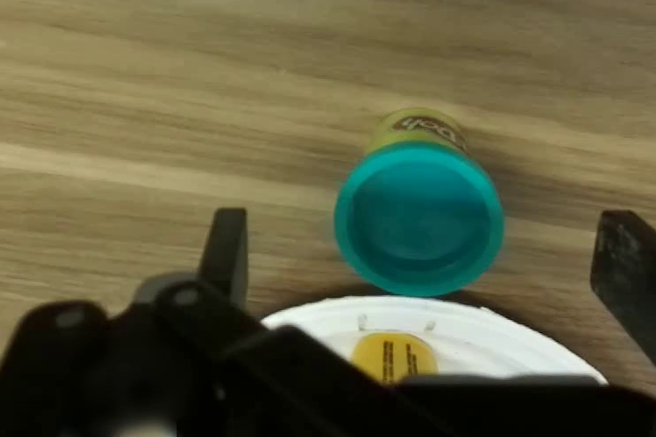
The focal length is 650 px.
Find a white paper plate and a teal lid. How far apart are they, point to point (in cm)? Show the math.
White paper plate: at (485, 345), depth ≈ 25.0 cm
Teal lid: at (417, 215), depth ≈ 20.0 cm
Gap in the image plane ≈ 6.6 cm
Depth gap = 25.0 − 20.0 = 5.0 cm
Total distance = √(gap in the image plane² + depth gap²) = √(6.6² + 5.0²) = 8.3 cm
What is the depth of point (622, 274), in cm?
14.6
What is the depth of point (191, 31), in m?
0.242
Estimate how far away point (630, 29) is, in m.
0.216
